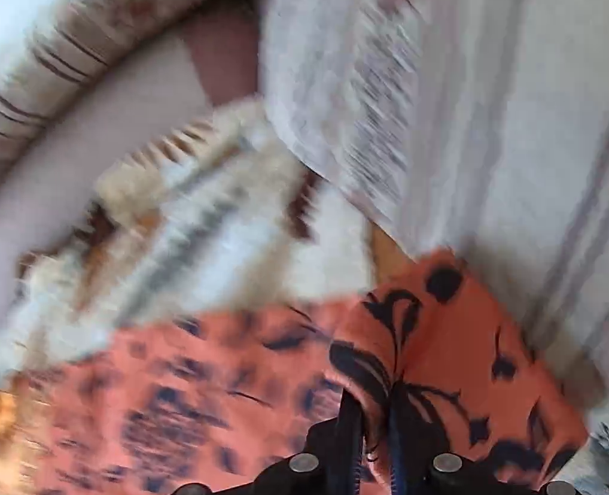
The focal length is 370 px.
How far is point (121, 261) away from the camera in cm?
39.8

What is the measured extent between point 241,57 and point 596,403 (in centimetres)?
52.1

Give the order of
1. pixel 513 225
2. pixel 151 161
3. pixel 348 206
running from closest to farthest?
pixel 513 225, pixel 348 206, pixel 151 161

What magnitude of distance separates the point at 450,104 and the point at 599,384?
168 millimetres

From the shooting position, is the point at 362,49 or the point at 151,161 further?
the point at 151,161

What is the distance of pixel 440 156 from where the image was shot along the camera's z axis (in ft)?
0.650

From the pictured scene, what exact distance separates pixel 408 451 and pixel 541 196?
130mm

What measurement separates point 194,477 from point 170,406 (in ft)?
0.170

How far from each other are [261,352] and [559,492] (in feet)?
0.674

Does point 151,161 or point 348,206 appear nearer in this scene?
point 348,206

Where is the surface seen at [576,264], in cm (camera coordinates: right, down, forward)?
(12.2, 0.5, 13.4)

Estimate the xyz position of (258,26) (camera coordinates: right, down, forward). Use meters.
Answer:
(-0.077, -0.311, 0.450)

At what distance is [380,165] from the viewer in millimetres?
253

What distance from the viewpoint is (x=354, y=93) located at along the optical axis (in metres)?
0.251

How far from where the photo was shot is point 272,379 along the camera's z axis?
0.738 feet

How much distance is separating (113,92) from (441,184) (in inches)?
17.25

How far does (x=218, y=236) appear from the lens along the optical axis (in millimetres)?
346

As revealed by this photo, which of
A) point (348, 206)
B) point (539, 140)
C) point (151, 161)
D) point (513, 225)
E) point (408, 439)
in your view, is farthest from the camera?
point (151, 161)

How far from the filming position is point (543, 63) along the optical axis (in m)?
0.115

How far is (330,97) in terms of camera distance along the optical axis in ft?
0.919

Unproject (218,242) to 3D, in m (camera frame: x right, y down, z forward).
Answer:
(-0.080, -0.006, 0.340)

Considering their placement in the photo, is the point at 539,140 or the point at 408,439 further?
the point at 539,140

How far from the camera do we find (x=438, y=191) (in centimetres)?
20.9
